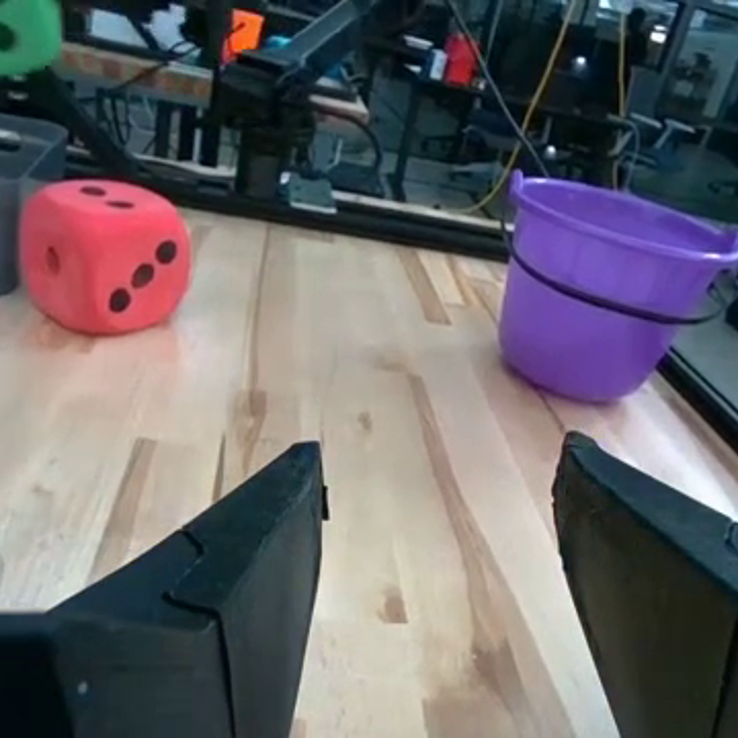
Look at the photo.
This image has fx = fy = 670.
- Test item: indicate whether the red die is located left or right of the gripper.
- left
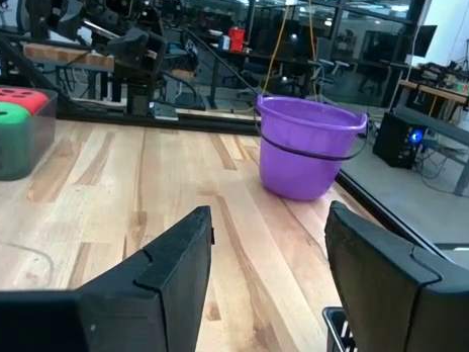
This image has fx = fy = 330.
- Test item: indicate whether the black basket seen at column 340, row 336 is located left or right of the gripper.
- right
